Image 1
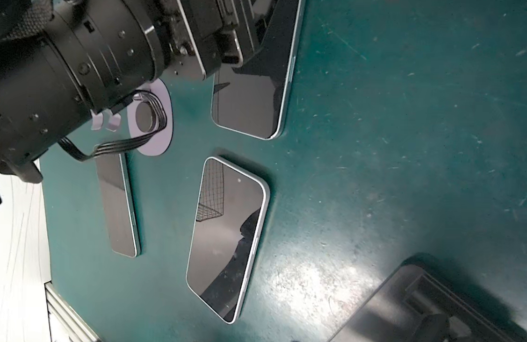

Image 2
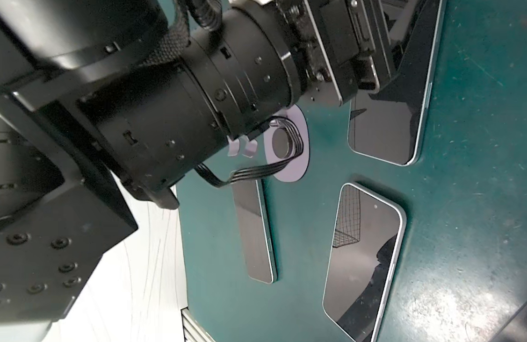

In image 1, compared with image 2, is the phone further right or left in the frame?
left
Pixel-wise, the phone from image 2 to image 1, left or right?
left
